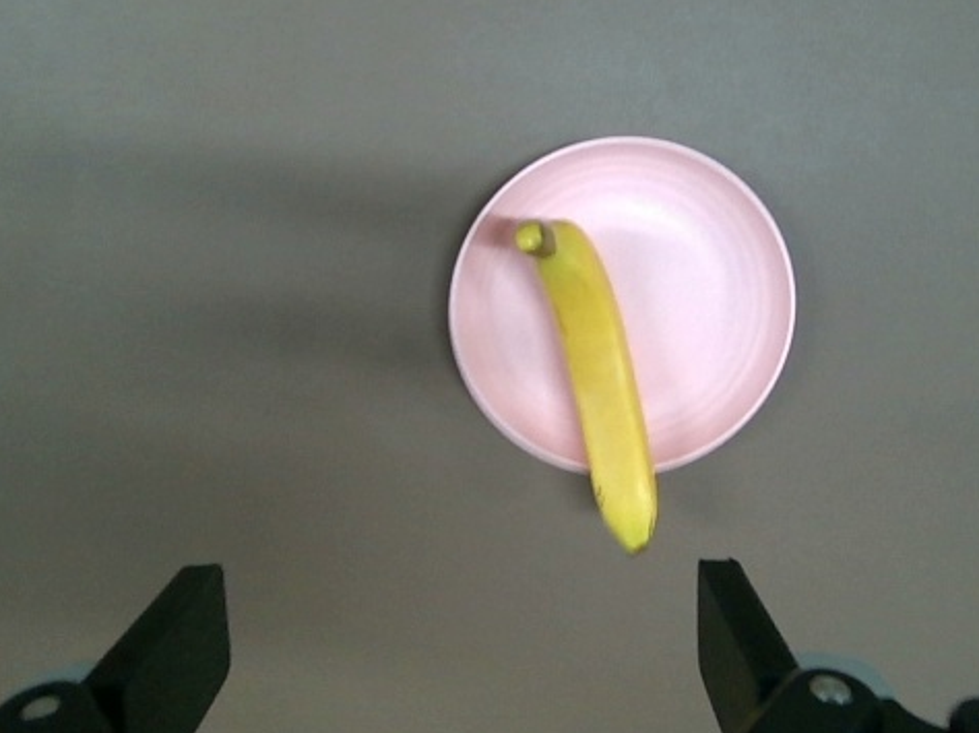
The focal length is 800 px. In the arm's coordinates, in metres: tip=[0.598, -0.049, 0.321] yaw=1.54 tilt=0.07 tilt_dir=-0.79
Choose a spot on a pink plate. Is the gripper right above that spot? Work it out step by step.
Pink plate: at (690, 248)
Where the gripper would land: (515, 299)
Gap right in the picture ≈ 0.102 m
Gap up in the picture ≈ 0.028 m
Picture right, in the arm's axes = (cos(yaw), sin(yaw)) = (cos(1.54), sin(1.54)) = (0.031, 1.000)
Picture up, in the arm's axes = (-sin(yaw), cos(yaw)) = (-1.000, 0.031)
Move = gap right × picture right + gap up × picture up = 0.102 × (0.031, 1.000) + 0.028 × (-1.000, 0.031) = (-0.025, 0.103) m
New position = tip + move = (0.598, -0.049) + (-0.025, 0.103) = (0.573, 0.054) m
Distance to move = √((-0.025)² + 0.103²) = 0.106 m
Lined up (within 0.02 m)? 0.106 ≥ 0.02, so no
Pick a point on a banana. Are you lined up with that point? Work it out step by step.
Banana: at (573, 271)
Where the gripper would land: (515, 299)
Gap right in the picture ≈ 0.032 m
Gap up in the picture ≈ 0.021 m
Picture right, in the arm's axes = (cos(yaw), sin(yaw)) = (cos(1.54), sin(1.54)) = (0.031, 1.000)
Picture up, in the arm's axes = (-sin(yaw), cos(yaw)) = (-1.000, 0.031)
Move = gap right × picture right + gap up × picture up = 0.032 × (0.031, 1.000) + 0.021 × (-1.000, 0.031) = (-0.020, 0.033) m
New position = tip + move = (0.598, -0.049) + (-0.020, 0.033) = (0.578, -0.016) m
Distance to move = √((-0.020)² + 0.033²) = 0.039 m
Lined up (within 0.02 m)? 0.039 ≥ 0.02, so no
